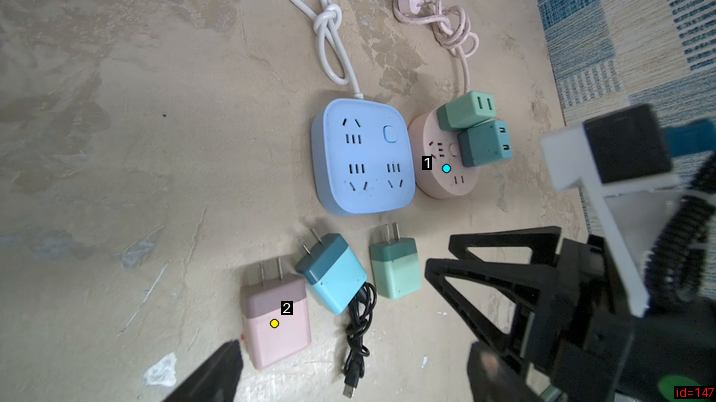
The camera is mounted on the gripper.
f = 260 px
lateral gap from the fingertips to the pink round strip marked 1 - right by 0.104 m
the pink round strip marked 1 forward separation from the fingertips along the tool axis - 0.203 m
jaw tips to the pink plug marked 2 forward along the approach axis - 0.055 m
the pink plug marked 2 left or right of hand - left
